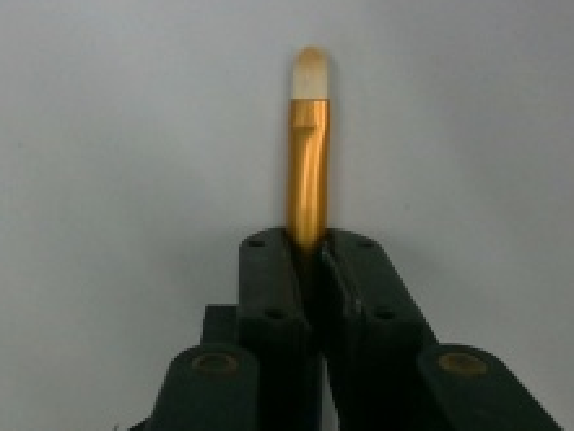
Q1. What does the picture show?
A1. A dark gripper holds a brush with a gold-coloured ferrule and pale bristles against a plain grey background.

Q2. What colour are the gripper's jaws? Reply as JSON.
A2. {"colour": "black"}

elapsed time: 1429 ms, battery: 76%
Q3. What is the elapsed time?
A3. 1429 ms

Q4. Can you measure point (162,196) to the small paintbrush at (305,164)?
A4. around 0.027 m

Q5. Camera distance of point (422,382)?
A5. around 0.067 m

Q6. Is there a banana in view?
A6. No, there is no banana in view.

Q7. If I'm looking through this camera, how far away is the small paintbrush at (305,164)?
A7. around 0.101 m

